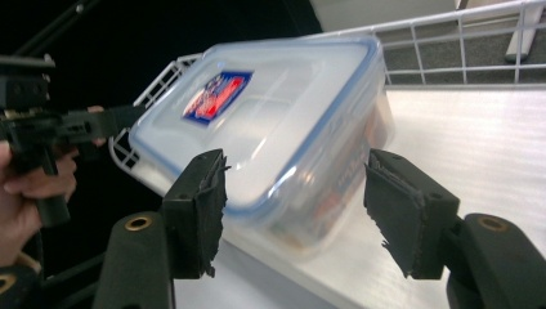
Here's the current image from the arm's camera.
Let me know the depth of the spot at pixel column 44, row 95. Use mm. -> 295 mm
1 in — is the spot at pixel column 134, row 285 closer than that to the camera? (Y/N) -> N
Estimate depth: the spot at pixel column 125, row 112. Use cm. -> 29.2 cm
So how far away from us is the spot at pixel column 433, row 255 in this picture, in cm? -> 7.5 cm
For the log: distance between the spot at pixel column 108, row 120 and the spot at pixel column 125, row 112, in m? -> 0.058 m
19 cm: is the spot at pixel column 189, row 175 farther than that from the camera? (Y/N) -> N
